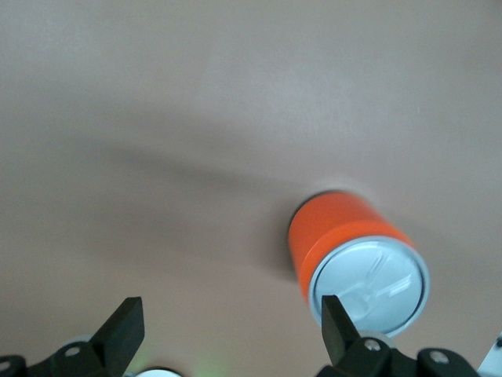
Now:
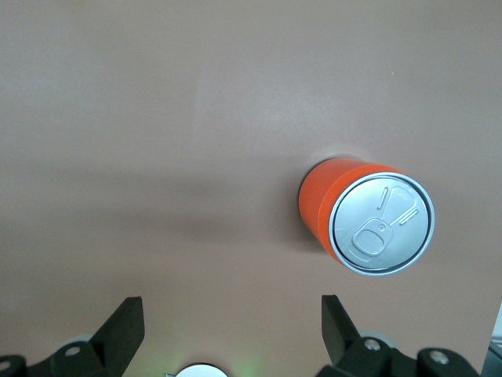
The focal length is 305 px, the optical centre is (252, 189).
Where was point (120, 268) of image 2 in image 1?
[93, 262]
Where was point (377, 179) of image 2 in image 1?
[375, 243]
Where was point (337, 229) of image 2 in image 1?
[319, 287]
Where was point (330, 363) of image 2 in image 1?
on the gripper
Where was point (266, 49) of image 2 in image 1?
[283, 59]
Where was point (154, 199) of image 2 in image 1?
[137, 200]
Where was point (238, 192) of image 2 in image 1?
[226, 209]
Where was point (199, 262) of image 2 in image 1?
[175, 271]
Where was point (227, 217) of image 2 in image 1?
[212, 231]
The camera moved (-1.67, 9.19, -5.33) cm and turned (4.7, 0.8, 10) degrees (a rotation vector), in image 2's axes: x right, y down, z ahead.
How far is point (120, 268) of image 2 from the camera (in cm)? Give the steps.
Same point in image 1: (93, 262)
Lens distortion: small
With the camera's turn undone = (93, 262) rotated by (-4.7, -0.8, -10) degrees = (101, 318)
Parallax in y = 318 − 268 = 50 px
Pixels from centre = 318 − 189 = 129 px
Depth = (focal length × move down − pixels from centre × move ahead) / parallax = (305 × 9.19 − 129 × (-5.33)) / 50 = (2802.95 − (-687.57)) / 50 = 3490.52 / 50 = 69.8 cm
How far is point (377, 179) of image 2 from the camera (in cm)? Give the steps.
Same point in image 1: (375, 243)
Lens distortion: small
With the camera's turn undone = (375, 243) rotated by (-4.7, -0.8, -10) degrees = (382, 246)
Parallax in y = 246 − 179 = 67 px
Pixels from centre = 246 − 189 = 57 px
Depth = (focal length × move down − pixels from centre × move ahead) / parallax = (305 × 9.19 − 57 × (-5.33)) / 67 = (2802.95 − (-303.81)) / 67 = 3106.76 / 67 = 46.4 cm
